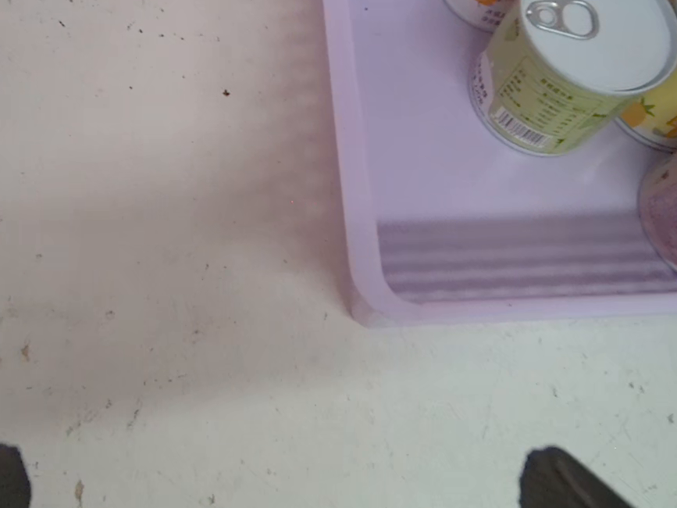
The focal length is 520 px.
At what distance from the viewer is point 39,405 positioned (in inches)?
8.98

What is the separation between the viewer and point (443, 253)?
278 mm

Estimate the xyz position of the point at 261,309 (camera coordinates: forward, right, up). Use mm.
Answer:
(256, -38, -24)

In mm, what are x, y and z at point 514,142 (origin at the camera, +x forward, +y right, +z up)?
(299, 95, 59)

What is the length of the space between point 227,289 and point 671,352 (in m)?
0.217

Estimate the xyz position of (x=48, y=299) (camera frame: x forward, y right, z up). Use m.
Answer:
(0.239, -0.139, -0.020)

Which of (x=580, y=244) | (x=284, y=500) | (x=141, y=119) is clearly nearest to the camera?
(x=284, y=500)

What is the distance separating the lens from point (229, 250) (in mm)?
259

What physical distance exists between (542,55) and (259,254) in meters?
0.159

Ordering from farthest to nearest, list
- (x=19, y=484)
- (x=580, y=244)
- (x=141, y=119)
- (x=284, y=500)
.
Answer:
(x=580, y=244) → (x=141, y=119) → (x=284, y=500) → (x=19, y=484)

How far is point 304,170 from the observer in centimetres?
27.7

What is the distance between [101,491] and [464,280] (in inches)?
7.45

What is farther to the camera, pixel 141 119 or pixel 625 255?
pixel 625 255

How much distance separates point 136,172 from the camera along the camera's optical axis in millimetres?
261

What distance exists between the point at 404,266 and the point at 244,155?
0.324 ft

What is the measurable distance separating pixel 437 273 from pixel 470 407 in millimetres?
59

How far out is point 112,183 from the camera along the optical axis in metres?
0.258

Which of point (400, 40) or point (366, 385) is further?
point (400, 40)

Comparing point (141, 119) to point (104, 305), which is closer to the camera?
point (104, 305)

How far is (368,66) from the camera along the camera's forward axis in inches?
11.75

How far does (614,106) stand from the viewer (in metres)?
0.259

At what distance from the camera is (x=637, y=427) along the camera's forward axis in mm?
273

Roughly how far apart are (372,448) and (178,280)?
11.4 cm
